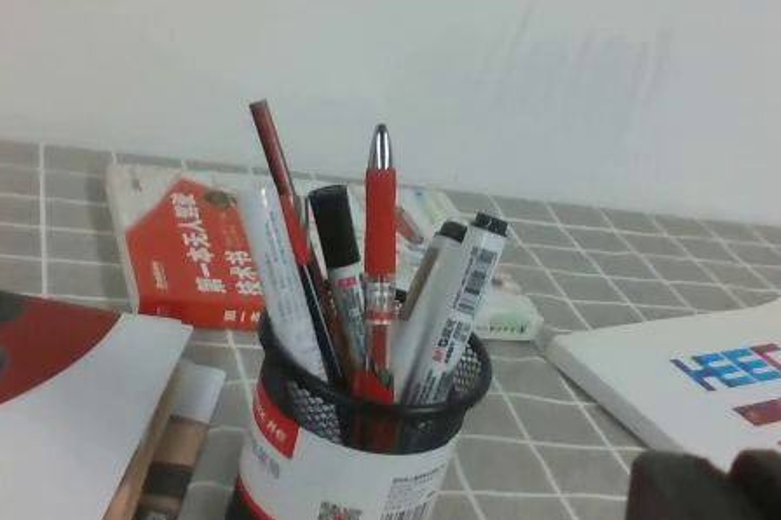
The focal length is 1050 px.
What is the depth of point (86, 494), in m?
0.41
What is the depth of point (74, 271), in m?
0.60
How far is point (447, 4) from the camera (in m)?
0.74
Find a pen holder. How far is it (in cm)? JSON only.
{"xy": [326, 519], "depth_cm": 39.4}
